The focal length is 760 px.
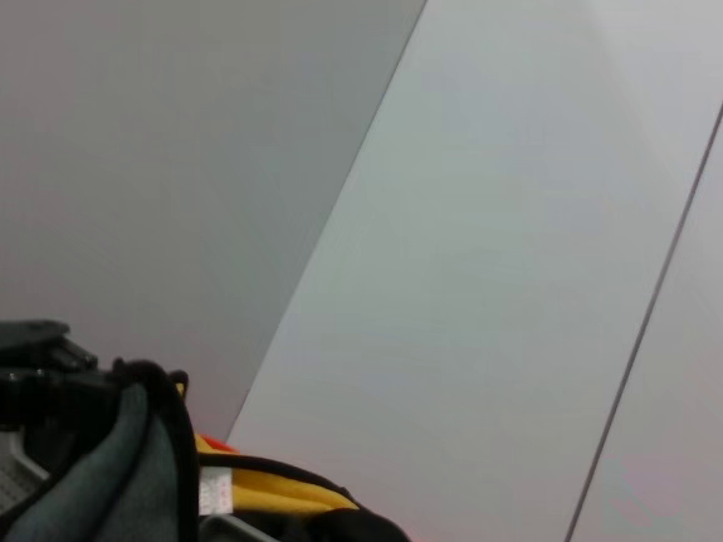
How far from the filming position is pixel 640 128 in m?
0.636

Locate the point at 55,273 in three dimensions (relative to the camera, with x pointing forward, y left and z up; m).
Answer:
(0.663, 0.263, -0.002)

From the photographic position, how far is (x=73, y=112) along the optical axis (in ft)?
2.149

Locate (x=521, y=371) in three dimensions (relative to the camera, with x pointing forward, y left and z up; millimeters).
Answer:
(612, -129, -81)

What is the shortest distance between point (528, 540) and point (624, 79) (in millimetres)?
394

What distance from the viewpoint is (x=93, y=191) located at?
674 mm

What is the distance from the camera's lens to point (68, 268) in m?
0.669

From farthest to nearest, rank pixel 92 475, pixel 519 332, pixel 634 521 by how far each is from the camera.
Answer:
pixel 519 332 → pixel 634 521 → pixel 92 475

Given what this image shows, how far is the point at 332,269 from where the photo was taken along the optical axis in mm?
799

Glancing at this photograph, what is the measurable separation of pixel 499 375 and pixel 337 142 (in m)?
0.342

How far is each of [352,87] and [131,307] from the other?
0.340 meters

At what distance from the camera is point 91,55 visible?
0.659m

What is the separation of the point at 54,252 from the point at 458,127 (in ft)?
1.308

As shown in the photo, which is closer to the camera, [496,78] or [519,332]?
[519,332]

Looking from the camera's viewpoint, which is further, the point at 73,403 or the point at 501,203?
the point at 501,203

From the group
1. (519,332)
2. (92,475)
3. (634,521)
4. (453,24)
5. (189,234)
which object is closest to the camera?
(92,475)

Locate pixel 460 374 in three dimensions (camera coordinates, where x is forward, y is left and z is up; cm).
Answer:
(64.8, -8.5, -8.8)

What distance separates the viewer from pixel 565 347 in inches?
23.51

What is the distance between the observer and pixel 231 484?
50.2 cm

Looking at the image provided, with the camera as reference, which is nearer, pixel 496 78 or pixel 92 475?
pixel 92 475

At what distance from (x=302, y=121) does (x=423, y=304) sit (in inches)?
9.73

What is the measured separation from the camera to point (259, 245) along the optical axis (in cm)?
79.0

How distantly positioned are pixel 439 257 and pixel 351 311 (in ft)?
0.354
